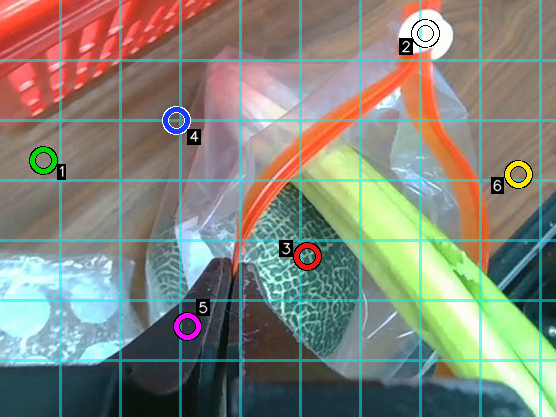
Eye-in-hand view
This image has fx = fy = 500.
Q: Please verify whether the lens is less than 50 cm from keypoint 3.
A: Yes
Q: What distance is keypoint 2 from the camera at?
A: ~16.6 cm
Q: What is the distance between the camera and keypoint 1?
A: ~30.3 cm
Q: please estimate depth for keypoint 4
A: ~33.9 cm
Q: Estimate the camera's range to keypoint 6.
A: ~47.1 cm
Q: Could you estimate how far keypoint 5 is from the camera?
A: ~9.6 cm
